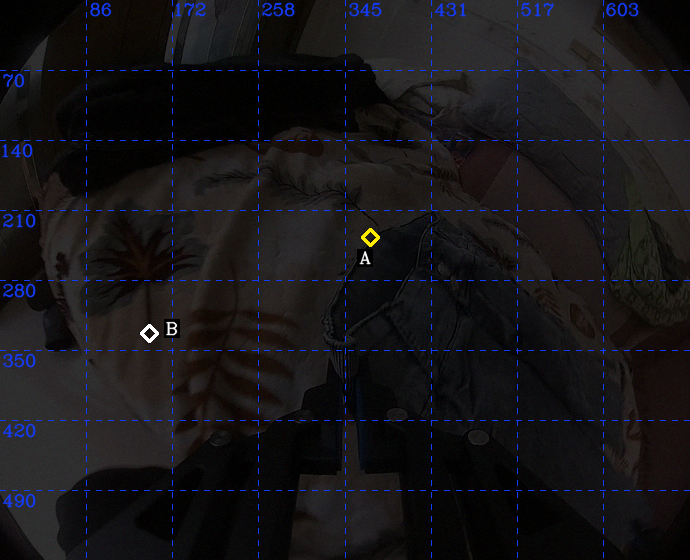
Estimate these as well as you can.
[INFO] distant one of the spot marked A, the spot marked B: the spot marked A
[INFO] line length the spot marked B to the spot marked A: 0.231 m
